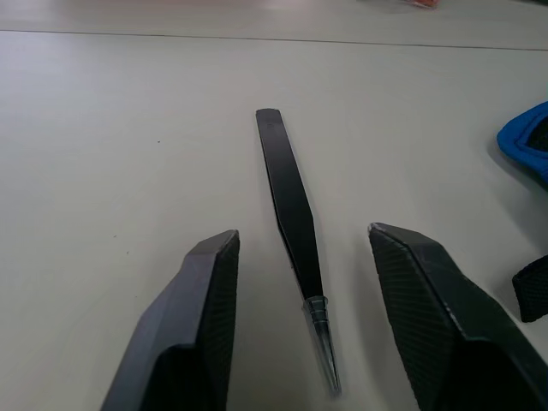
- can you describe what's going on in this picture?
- a dark pair of tweezers with a clear cap over its tip is lying on a pale, smooth surface between two black gripper fingers. at the right edge there's part of a blue and black object, with another black textured piece below it. a bit of something reddish-orange peeks in at the top.
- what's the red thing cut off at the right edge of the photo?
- the colorful thing cut off at the right edge is actually blue, with some black on it.
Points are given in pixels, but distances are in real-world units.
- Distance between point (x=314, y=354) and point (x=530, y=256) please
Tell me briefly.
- Going straight from point (x=314, y=354) to point (x=530, y=256) covers 8.9cm.
